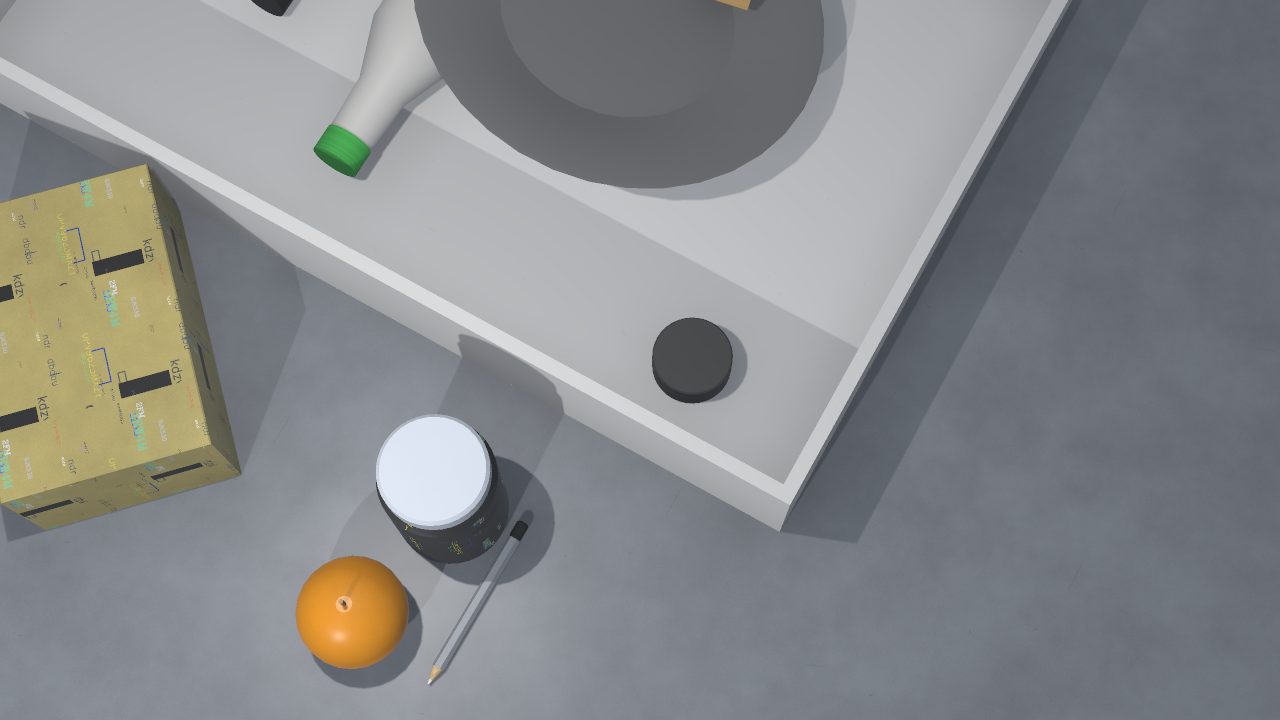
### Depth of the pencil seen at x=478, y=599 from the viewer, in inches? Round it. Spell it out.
Thirty-nine inches.

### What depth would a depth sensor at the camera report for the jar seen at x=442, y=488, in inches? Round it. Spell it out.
Thirty-six inches.

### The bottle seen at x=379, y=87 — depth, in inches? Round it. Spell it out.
Forty-one inches.

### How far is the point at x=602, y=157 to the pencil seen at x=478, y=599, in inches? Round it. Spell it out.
Ten inches.

